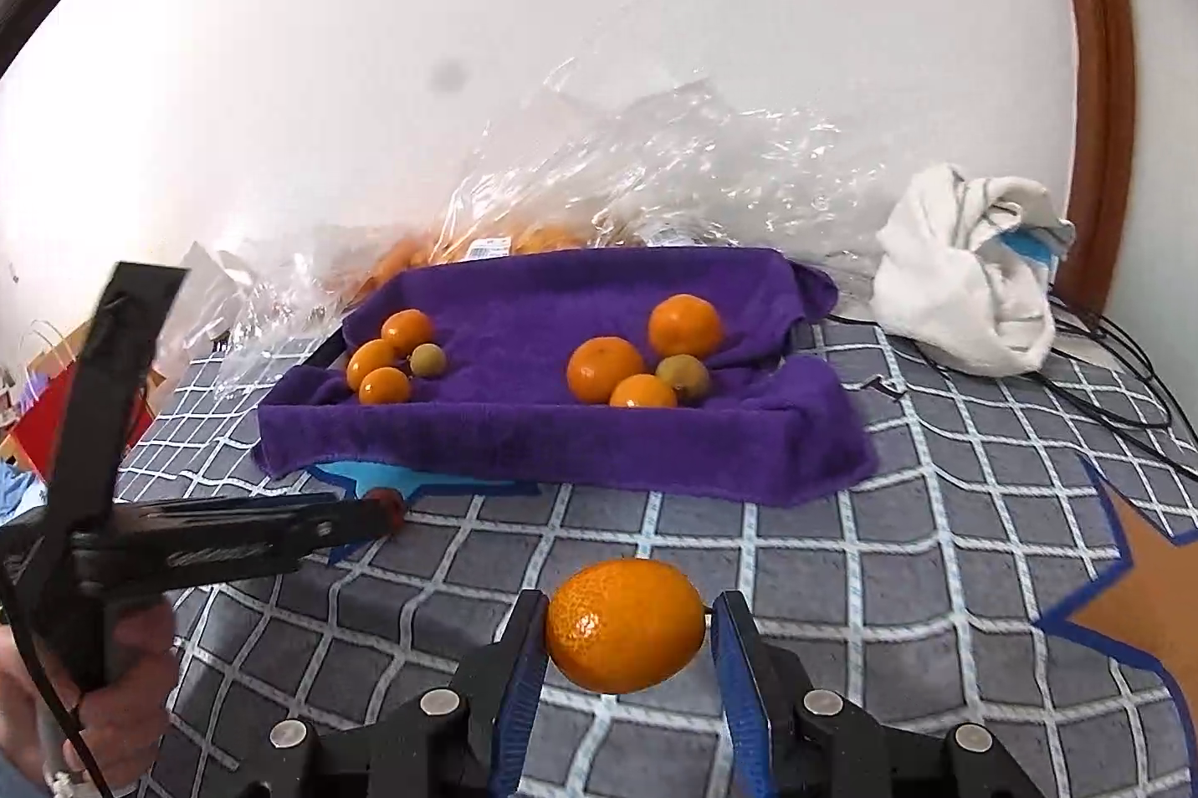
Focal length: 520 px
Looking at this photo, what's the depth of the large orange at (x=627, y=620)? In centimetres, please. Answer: 10.3 cm
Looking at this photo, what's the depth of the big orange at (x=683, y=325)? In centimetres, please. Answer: 27.6 cm
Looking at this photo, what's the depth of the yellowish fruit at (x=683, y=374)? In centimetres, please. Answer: 25.8 cm
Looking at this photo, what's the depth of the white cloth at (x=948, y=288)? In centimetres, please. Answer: 24.7 cm
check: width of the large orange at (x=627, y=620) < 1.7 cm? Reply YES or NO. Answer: NO
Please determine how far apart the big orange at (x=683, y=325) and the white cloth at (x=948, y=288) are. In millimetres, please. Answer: 162 mm
